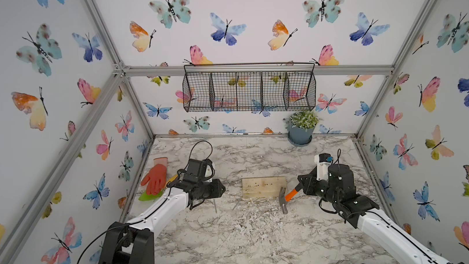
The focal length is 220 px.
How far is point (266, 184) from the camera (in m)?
0.99
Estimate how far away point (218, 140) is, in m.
1.22
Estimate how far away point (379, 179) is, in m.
1.10
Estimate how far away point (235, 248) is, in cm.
85.0
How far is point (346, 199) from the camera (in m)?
0.62
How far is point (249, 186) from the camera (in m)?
0.98
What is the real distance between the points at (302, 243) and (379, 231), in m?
0.40
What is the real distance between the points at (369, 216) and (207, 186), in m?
0.49
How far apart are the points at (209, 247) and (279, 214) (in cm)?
31.5
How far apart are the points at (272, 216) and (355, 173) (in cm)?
48.3
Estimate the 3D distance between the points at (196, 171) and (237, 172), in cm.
40.1
